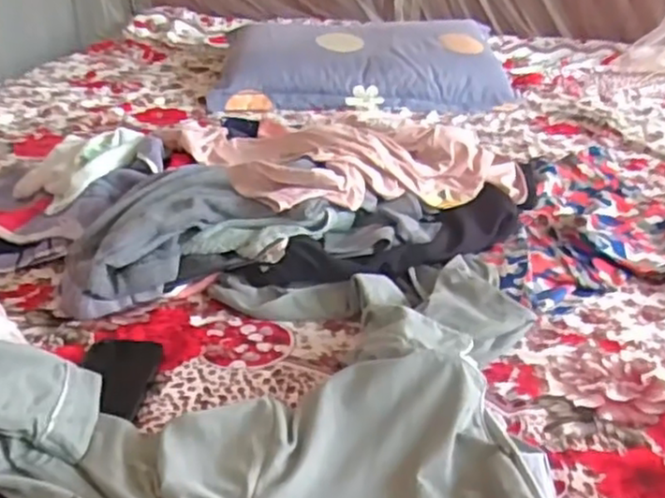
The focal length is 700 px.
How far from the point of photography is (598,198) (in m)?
1.118

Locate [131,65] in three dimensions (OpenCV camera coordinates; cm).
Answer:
(-48.8, -44.4, 169.0)

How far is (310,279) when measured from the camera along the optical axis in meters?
0.840

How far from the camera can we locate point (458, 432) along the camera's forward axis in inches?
23.80

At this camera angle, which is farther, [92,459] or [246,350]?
[246,350]

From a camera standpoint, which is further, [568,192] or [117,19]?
[117,19]

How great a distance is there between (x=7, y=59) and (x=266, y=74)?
2.276ft

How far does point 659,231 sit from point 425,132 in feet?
1.234

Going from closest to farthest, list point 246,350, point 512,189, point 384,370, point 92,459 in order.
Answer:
1. point 92,459
2. point 384,370
3. point 246,350
4. point 512,189

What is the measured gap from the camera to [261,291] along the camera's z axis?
2.717 ft

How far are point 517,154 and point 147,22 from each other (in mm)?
1184

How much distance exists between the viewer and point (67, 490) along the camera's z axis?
525 mm

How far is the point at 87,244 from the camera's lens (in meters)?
0.801

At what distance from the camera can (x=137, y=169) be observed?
97.1 cm

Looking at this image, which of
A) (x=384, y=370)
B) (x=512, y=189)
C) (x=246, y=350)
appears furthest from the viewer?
(x=512, y=189)

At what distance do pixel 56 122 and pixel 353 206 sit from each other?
0.776 meters

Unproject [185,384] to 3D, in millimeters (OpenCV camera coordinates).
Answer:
(-146, 135, 692)

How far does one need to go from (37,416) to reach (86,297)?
0.208 meters

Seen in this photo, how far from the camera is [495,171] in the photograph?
3.478 ft

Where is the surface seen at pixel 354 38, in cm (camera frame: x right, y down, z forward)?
(4.9, -46.8, 154.9)

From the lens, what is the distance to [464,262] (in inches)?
34.46

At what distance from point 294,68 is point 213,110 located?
20.0 centimetres

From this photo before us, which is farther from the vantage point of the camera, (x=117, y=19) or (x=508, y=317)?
(x=117, y=19)
